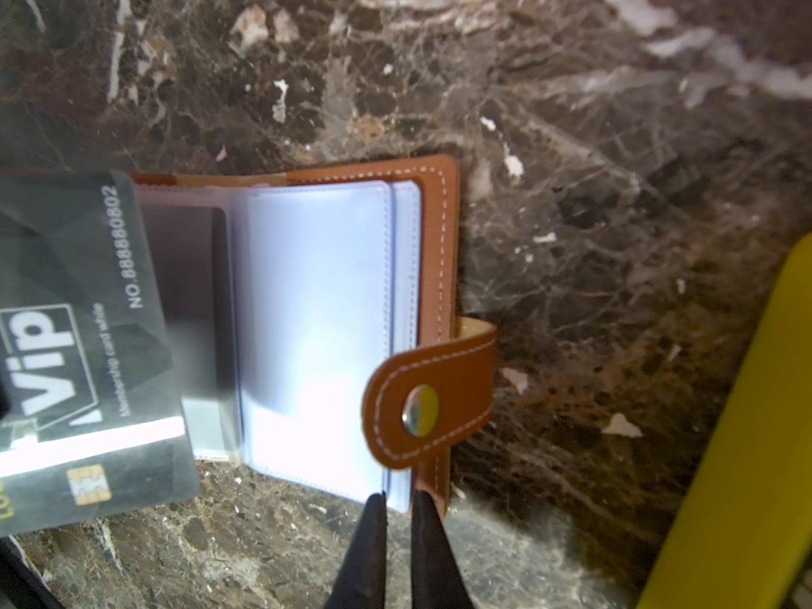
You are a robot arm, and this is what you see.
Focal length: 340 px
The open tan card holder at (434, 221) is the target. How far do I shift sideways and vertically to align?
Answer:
right: 1.2 cm, up: 6.7 cm
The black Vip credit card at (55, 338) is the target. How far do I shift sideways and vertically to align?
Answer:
left: 8.4 cm, up: 4.5 cm
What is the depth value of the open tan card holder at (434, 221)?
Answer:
roughly 9.4 cm
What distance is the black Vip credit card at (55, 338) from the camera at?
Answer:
roughly 8.5 cm
